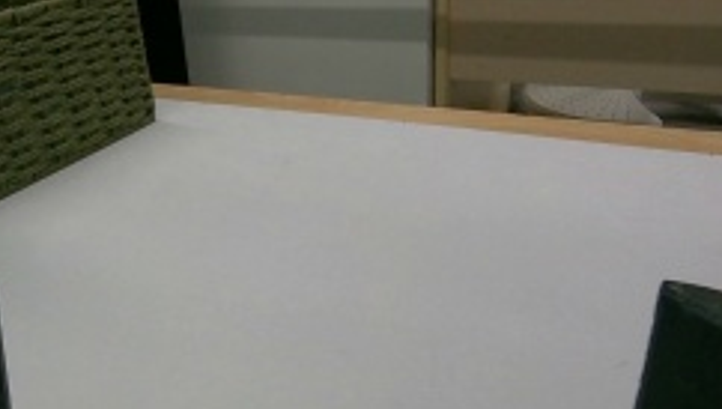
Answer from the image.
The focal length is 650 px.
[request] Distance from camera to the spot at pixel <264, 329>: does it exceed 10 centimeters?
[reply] yes
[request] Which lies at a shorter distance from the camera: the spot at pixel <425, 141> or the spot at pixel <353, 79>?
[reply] the spot at pixel <425, 141>
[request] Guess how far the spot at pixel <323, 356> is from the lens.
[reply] 27.0 centimeters
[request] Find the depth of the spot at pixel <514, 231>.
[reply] 35.9 centimeters
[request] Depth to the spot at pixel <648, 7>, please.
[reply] 141.9 centimeters
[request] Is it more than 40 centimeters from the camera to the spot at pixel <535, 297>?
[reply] no
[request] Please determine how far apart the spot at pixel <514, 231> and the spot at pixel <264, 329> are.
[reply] 14.9 centimeters
